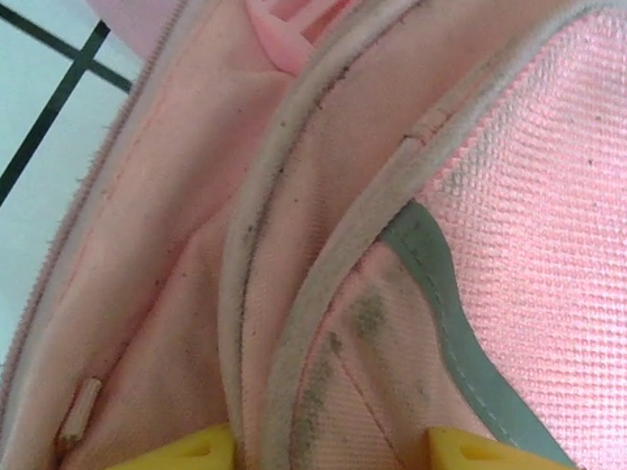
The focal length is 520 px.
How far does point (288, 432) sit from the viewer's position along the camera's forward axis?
2.92 inches

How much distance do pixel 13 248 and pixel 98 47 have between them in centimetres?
6.4

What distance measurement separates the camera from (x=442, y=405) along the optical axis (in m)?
0.08

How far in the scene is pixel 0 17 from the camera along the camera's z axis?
5.94 inches

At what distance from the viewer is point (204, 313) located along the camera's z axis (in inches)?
3.34

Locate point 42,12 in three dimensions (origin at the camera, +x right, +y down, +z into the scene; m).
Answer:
(-0.078, -0.064, 0.155)

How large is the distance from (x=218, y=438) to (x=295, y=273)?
3.0cm

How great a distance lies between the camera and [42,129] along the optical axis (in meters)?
0.15

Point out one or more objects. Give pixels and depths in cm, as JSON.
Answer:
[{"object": "backpack", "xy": [344, 341], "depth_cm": 7.7}]

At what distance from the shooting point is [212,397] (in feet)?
0.28

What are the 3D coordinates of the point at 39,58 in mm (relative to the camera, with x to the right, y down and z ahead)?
(-79, -51, 153)

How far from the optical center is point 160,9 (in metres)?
0.16

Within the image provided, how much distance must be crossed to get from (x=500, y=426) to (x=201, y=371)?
0.05m

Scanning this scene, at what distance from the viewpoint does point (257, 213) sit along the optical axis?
7.8 centimetres

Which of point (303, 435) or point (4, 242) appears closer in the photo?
point (303, 435)

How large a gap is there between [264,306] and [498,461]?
0.04m
